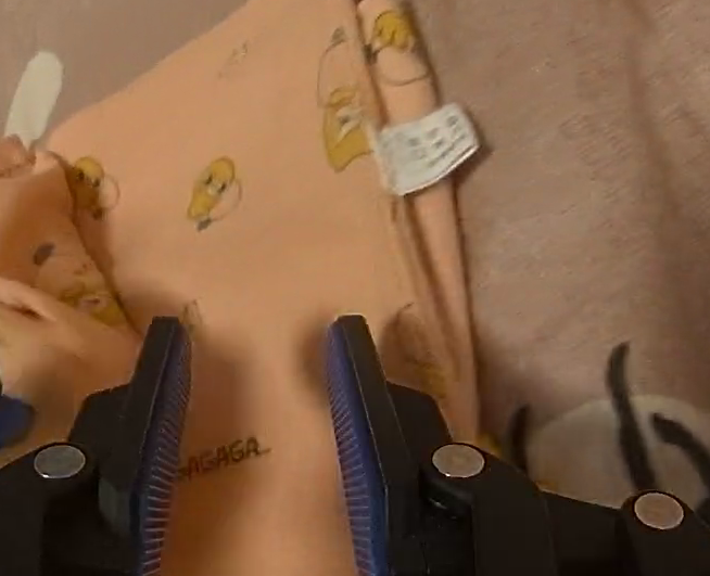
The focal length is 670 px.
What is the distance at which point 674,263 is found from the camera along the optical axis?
0.411 ft

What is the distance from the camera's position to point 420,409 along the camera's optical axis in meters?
0.10

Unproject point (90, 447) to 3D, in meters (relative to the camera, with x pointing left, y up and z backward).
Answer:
(0.037, -0.024, -0.088)

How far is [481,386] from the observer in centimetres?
14.3

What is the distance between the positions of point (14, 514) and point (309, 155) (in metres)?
0.12

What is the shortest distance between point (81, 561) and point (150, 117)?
164 millimetres

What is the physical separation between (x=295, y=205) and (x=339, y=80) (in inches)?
1.40

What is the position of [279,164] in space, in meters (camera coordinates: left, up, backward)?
(0.020, 0.033, -0.175)

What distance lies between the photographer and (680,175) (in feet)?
0.42

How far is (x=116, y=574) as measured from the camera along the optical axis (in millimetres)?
71

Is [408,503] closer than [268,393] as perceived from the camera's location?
Yes

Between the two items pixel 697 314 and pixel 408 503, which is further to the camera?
pixel 697 314

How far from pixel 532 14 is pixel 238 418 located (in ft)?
0.41

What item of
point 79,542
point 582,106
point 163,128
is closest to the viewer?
point 79,542

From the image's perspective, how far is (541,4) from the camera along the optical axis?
0.16 m

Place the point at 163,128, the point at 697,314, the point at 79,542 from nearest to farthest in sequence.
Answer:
the point at 79,542 < the point at 697,314 < the point at 163,128

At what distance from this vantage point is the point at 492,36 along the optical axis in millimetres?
163

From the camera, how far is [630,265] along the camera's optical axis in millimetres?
131

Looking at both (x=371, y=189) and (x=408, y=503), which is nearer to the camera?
(x=408, y=503)

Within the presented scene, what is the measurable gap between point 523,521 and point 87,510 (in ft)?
0.18

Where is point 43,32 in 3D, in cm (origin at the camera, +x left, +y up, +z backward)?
(18.4, 14.8, -34.2)

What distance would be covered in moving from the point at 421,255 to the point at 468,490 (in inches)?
2.96

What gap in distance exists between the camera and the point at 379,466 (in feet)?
0.29
